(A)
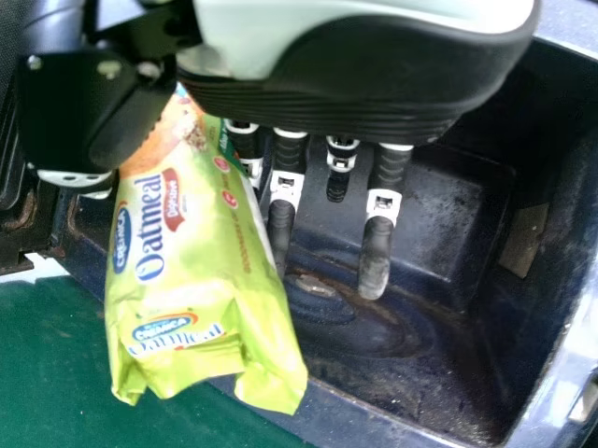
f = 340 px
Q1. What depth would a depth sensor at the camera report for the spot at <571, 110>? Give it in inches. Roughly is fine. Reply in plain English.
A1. Estimated at 6 in.

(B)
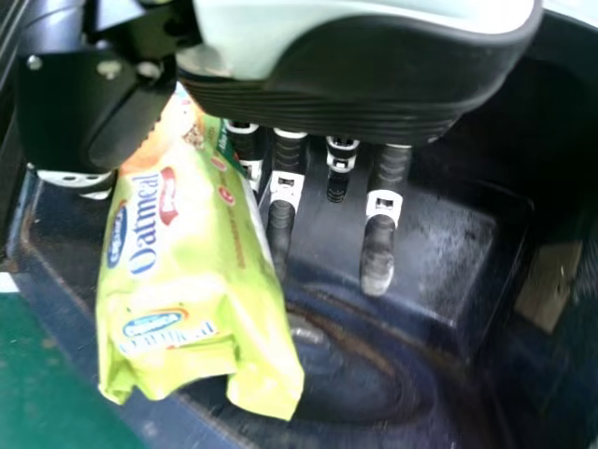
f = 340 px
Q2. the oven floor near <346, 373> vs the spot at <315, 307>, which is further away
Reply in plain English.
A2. The spot at <315, 307>.

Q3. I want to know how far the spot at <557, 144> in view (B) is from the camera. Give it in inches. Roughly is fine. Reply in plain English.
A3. I'd estimate 7 in.

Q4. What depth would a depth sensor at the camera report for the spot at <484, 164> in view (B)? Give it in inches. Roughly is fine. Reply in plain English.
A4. Estimated at 11 in.

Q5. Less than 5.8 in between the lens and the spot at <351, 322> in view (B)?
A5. no

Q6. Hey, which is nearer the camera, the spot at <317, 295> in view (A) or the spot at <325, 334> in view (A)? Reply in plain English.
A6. The closer one is the spot at <325, 334> in view (A).

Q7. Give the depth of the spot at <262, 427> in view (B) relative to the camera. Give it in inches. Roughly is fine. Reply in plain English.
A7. Close to 5 in.

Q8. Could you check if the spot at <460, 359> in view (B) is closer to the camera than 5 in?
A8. no

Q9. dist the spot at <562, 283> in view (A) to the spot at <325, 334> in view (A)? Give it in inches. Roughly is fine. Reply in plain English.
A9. 6 in

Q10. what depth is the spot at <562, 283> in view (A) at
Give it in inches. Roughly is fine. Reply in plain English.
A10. It's roughly 5 in from the lens.

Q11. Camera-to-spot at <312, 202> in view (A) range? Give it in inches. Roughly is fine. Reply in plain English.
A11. I'd say 18 in.

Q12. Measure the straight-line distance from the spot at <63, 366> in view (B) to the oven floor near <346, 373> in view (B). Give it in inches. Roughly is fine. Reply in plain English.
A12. It comes to 7 in.

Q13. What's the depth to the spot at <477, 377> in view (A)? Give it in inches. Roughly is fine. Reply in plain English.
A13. Estimated at 7 in.

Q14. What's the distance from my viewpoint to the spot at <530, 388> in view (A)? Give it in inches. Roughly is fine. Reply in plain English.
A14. Roughly 4 in.

